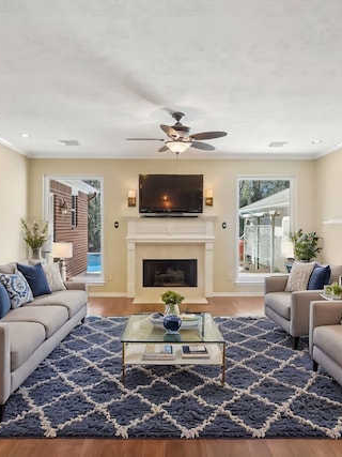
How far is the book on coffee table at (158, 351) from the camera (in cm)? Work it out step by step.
Edge pixels: (143, 352), (173, 352)
Physical size ≈ 28.5 cm
Apparent size = 173 - 143 = 30 px
Focal length ≈ 340 px
Depth = focal length * physical size / apparent size = 340 * 28.5 / 30 = 323.0 cm
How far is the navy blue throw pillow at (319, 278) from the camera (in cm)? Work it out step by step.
Edge pixels: (317, 264), (317, 290)
Physical size ≈ 32.1 cm
Apparent size = 290 - 264 = 26 px
Depth = focal length * physical size / apparent size = 340 * 32.1 / 26 = 419.8 cm
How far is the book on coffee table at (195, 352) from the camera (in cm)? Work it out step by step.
Edge pixels: (181, 351), (208, 351)
Physical size ≈ 25.5 cm
Apparent size = 208 - 181 = 27 px
Depth = focal length * physical size / apparent size = 340 * 25.5 / 27 = 321.1 cm
